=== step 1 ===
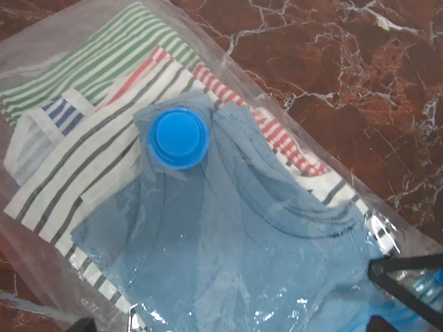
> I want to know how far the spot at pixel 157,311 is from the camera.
23.6 cm.
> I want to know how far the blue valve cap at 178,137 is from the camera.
24.5 cm.
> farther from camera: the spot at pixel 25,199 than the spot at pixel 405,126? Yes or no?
No.
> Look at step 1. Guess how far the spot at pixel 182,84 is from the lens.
30.2 cm.
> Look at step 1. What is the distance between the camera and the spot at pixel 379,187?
31.0 cm.
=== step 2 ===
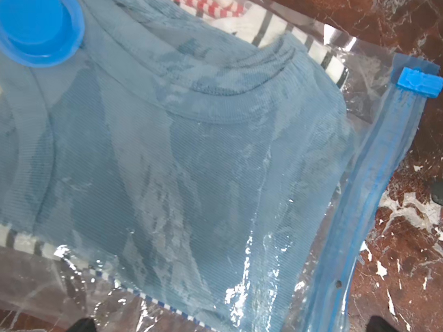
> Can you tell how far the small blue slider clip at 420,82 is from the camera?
20.5 cm.
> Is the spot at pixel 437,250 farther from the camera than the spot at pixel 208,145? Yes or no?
Yes.
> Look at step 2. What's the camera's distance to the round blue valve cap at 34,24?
16.4 cm.
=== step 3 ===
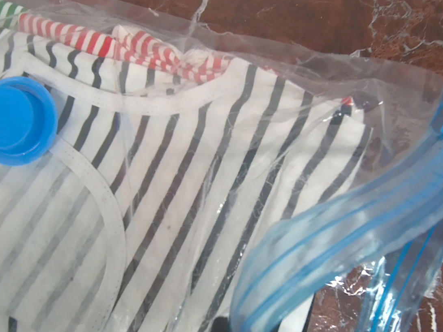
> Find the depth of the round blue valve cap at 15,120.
16.5 cm.
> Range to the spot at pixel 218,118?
17.9 cm.
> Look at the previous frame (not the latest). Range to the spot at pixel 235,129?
19.1 cm.
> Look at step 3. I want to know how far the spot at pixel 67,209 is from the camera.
17.1 cm.
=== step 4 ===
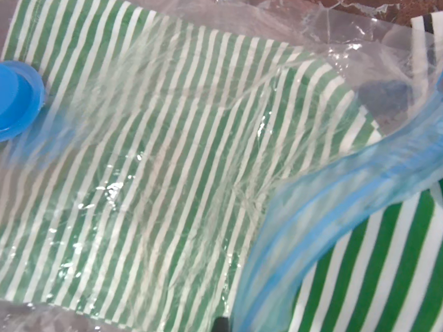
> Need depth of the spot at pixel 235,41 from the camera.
19.5 cm.
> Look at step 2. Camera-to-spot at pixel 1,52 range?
17.9 cm.
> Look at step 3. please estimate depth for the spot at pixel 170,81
18.7 cm.
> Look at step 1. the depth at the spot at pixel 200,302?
23.9 cm.
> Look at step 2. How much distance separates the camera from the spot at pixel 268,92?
19.9 cm.
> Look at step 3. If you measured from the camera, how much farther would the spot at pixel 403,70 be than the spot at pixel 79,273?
5.4 cm.
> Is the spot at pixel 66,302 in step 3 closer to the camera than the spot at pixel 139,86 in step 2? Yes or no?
Yes.
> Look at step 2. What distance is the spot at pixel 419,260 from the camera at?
22.8 cm.
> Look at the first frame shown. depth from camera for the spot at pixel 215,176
25.9 cm.
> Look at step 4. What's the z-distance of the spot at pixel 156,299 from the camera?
17.2 cm.
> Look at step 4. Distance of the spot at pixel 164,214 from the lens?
17.8 cm.
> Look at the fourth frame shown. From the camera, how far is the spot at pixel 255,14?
20.1 cm.
